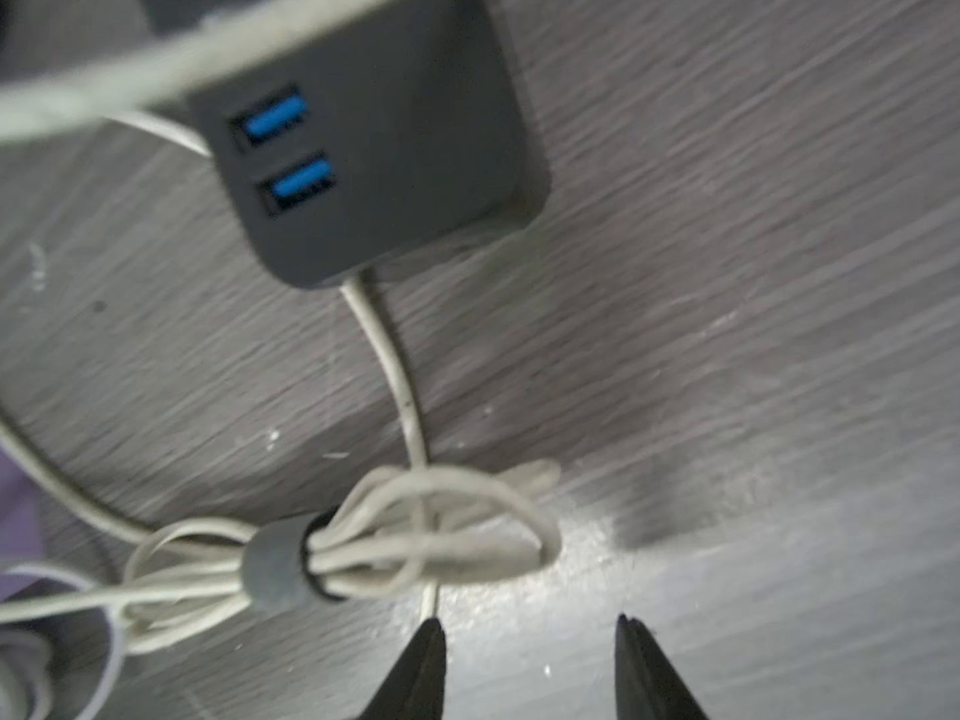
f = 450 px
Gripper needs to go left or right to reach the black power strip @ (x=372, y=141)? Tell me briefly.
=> Left!
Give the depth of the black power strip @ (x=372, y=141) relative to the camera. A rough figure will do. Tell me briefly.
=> 7 centimetres from the camera.
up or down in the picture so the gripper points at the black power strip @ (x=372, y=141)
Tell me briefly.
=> Up in the wrist-cam view.
